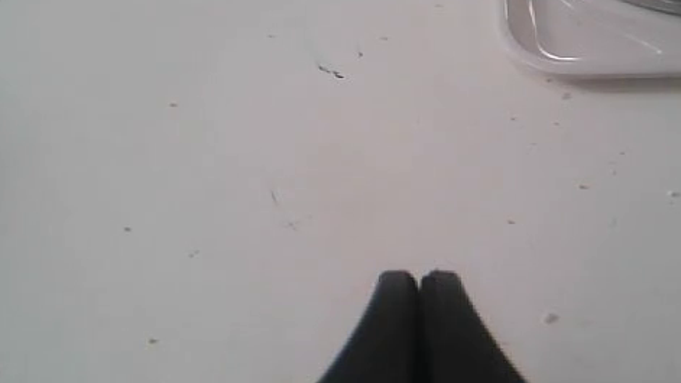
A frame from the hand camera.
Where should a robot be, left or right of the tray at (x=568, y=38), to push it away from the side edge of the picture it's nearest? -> right
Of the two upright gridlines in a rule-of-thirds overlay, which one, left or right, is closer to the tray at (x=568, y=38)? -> right
